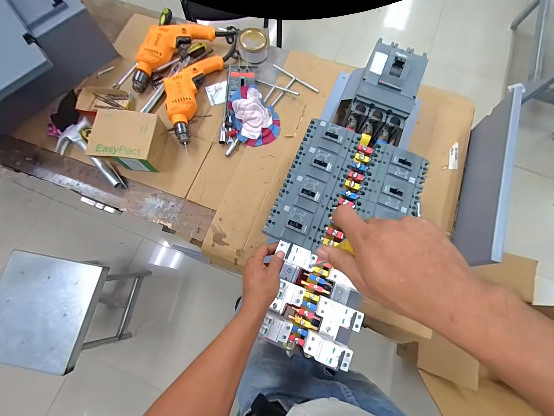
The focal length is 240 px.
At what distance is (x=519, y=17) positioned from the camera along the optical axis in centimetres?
176.0

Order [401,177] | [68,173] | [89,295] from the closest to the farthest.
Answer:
[401,177] < [68,173] < [89,295]

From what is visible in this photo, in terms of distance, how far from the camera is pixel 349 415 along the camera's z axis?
327 mm

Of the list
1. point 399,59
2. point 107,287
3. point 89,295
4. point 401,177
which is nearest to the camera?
point 401,177

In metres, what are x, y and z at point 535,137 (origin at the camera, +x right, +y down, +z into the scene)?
(1.760, -0.481, 1.622)

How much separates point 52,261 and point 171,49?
0.904 meters

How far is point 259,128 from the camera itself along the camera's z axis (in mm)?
716

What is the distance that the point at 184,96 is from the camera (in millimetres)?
707

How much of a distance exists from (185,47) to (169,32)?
0.056 meters

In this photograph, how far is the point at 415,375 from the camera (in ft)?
3.313

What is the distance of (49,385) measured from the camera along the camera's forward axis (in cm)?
120.9

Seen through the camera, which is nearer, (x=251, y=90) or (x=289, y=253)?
(x=289, y=253)

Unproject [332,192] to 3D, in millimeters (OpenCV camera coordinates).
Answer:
(121, -33, 521)

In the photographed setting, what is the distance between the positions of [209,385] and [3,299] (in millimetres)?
1055

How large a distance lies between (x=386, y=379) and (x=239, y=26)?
236.6cm

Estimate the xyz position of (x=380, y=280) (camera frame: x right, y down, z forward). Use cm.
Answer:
(9.2, 6.4, 21.1)

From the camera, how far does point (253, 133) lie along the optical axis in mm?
713

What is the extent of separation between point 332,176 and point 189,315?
1.037 m

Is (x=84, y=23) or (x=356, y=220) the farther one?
(x=84, y=23)

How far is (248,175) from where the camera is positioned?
2.311 feet

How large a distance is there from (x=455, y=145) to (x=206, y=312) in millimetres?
1208

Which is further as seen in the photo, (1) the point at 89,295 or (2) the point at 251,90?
(1) the point at 89,295

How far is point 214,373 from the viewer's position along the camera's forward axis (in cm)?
32.7
